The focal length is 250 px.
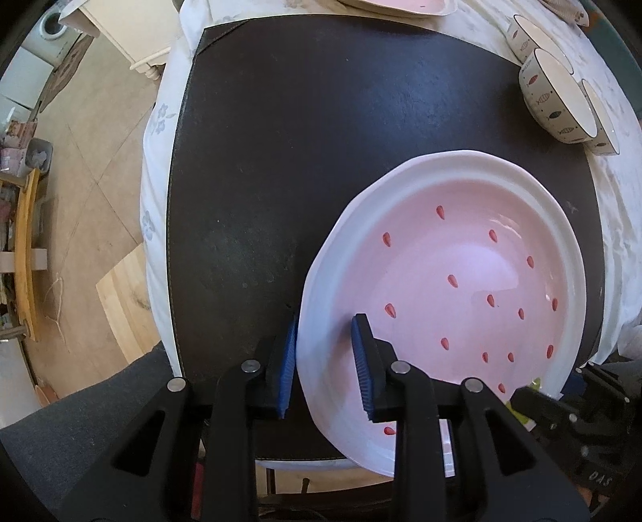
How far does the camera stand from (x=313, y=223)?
14.4 cm

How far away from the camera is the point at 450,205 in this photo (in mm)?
116

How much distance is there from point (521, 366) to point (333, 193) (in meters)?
0.182

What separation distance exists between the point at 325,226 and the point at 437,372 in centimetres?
11.1

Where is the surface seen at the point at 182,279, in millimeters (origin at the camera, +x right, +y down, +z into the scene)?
(-90, 14, 141)

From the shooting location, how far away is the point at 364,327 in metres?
0.100

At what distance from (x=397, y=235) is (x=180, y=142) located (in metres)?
0.156

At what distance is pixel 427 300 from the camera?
0.407 feet

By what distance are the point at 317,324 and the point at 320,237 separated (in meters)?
0.058

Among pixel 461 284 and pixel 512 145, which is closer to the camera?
pixel 461 284

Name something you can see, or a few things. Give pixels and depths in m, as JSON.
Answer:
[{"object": "black mat", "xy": [301, 160], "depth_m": 0.144}, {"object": "white cloth", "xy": [157, 200], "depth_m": 0.145}]

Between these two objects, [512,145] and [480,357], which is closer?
[480,357]

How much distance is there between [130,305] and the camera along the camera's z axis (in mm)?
449

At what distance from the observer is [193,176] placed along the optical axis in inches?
5.56

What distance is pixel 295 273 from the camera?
14.4 centimetres

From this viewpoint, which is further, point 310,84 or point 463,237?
point 310,84

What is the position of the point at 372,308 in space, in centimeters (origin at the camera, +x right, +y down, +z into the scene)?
(2.5, 2.5, 12.0)

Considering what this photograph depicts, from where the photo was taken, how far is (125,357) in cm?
45.2
